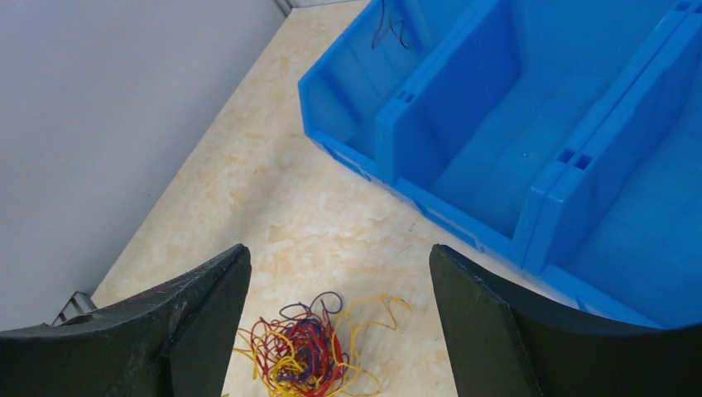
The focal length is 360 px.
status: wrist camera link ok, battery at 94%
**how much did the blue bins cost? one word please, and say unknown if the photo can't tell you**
unknown

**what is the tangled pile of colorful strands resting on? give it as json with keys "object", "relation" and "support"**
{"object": "tangled strands", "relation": "on", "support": "light speckled surface"}

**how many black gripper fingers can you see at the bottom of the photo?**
there are two black gripper fingers.

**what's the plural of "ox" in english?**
it's "oxen"

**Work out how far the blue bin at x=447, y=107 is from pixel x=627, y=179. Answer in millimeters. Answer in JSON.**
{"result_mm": 166}

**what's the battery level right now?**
it's at 94%

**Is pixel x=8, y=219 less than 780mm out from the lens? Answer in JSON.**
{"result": true}

